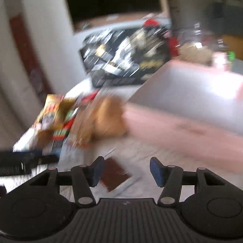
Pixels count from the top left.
Question: I want to know how far point (27, 141) is from the camera. Tell me briefly.
Answer: Roughly 30.2 centimeters from the viewpoint.

Question: please estimate depth for the small brown packet located at (114, 174)
Tell me briefly.
Answer: I'd estimate 19.1 centimeters.

Question: Tell me how far into the scene point (172, 73) sits, measured from the camera. Tell me briefly.
Answer: Depth: 31.2 centimeters.

Question: quick q: point (185, 98) farther from cam than point (79, 56)? Return a boolean.
Answer: False

